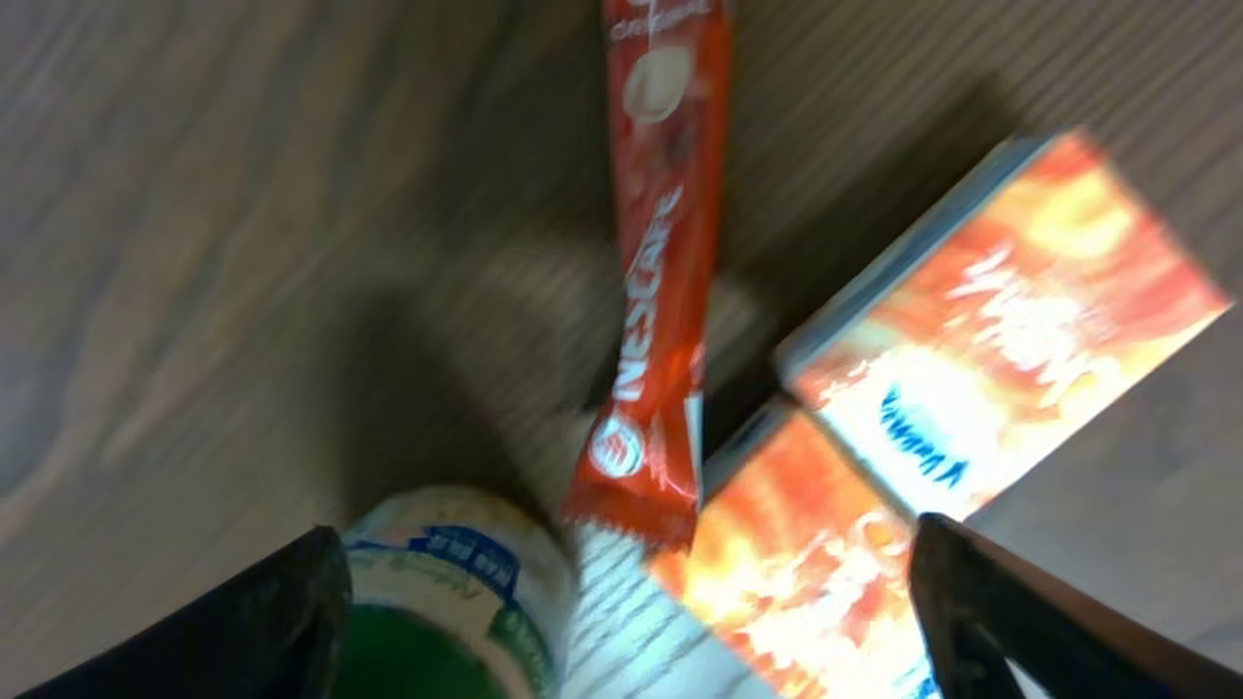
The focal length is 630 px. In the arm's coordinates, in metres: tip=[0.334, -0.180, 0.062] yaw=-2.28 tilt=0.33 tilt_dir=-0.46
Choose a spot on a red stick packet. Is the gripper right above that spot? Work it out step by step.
Red stick packet: pixel (636, 478)
Where the gripper would land: (631, 489)
Offset right in the picture ≈ 0.001 m
Offset up in the picture ≈ 0.002 m
Picture right, in the arm's axes = (cos(yaw), sin(yaw)) = (cos(-2.28), sin(-2.28)) = (-0.651, -0.759)
Picture up, in the arm's axes = (-sin(yaw), cos(yaw)) = (0.759, -0.651)
Move = offset right · picture right + offset up · picture up = 0.001 · (-0.651, -0.759) + 0.002 · (0.759, -0.651) = (0.001, -0.002) m
Goal = tip + move = (0.334, -0.180) + (0.001, -0.002) = (0.335, -0.182) m
Distance to move = √(0.001² + (-0.002)²) = 0.002 m
Lined up (within 0.02 m)? 0.002 < 0.02, so yes
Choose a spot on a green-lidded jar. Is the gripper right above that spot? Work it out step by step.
Green-lidded jar: pixel (459, 569)
Where the gripper would land: (631, 489)
Offset right in the picture ≈ -0.031 m
Offset up in the picture ≈ -0.010 m
Picture right, in the arm's axes = (cos(yaw), sin(yaw)) = (cos(-2.28), sin(-2.28)) = (-0.651, -0.759)
Picture up, in the arm's axes = (-sin(yaw), cos(yaw)) = (0.759, -0.651)
Move = offset right · picture right + offset up · picture up = -0.031 · (-0.651, -0.759) + (-0.010) · (0.759, -0.651) = (0.013, 0.030) m
Goal = tip + move = (0.334, -0.180) + (0.013, 0.030) = (0.347, -0.150) m
Distance to move = √(0.013² + 0.030²) = 0.033 m
Lined up (within 0.02 m)? 0.033 ≥ 0.02, so no
